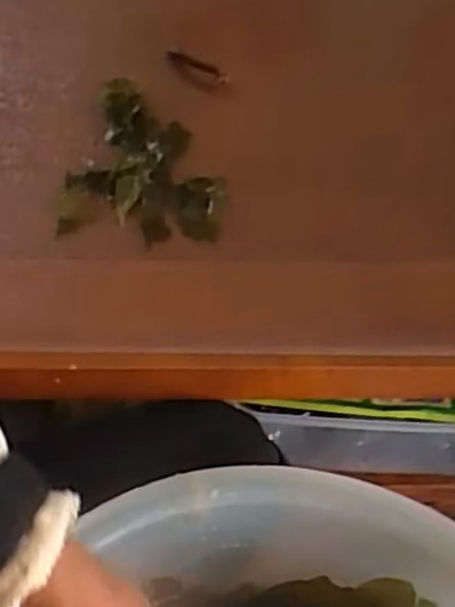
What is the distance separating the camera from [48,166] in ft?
1.681

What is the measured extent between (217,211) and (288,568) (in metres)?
0.226

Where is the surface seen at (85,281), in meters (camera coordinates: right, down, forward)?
(-0.083, -0.012, 0.450)

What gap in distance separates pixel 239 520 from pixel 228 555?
0.034 m

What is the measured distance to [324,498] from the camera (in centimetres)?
40.6

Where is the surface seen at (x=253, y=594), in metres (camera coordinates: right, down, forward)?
(0.017, 0.178, 0.452)

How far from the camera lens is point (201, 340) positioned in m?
0.439

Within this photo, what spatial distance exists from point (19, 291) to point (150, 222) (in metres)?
0.097

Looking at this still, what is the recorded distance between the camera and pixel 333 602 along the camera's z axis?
440 millimetres

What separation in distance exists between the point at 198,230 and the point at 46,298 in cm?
10.9

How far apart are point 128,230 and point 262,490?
0.601ft

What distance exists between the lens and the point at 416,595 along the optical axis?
16.39 inches

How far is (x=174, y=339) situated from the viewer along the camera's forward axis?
0.436 metres

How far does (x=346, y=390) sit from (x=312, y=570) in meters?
0.109

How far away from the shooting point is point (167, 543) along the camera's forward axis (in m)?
0.405

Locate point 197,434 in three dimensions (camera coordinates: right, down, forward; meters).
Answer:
(-0.022, 0.094, 0.543)

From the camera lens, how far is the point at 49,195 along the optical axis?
0.493m

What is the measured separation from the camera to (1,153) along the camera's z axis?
514 millimetres
